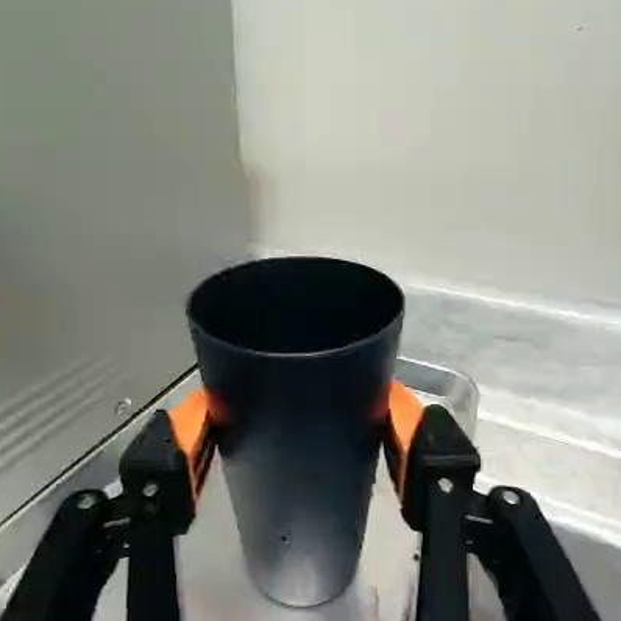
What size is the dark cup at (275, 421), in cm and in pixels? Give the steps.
Physical size ≈ 16.0 cm
Edge pixels: (249, 571), (304, 257)
Apparent size = √((304 − 249)² + (571 − 257)²) = 319 px
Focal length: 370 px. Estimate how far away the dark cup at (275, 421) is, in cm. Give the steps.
Depth = focal length × physical size / apparent size = 370 × 16.0 / 319 = 18.6 cm
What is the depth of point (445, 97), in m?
0.30
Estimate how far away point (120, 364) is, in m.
0.26
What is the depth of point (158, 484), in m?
0.12
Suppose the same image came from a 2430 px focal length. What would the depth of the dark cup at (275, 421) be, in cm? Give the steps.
Depth = focal length × physical size / apparent size = 2430 × 16.0 / 319 = 121.9 cm
